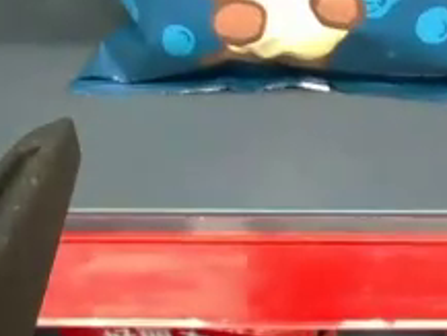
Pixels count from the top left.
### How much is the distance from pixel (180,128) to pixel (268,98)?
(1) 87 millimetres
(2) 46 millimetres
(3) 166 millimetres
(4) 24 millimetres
(2) 46 millimetres

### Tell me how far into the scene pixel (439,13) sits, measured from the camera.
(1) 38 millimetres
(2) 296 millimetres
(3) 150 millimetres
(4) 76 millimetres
(2) 296 millimetres

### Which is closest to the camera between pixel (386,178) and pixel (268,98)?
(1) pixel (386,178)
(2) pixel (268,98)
(1) pixel (386,178)

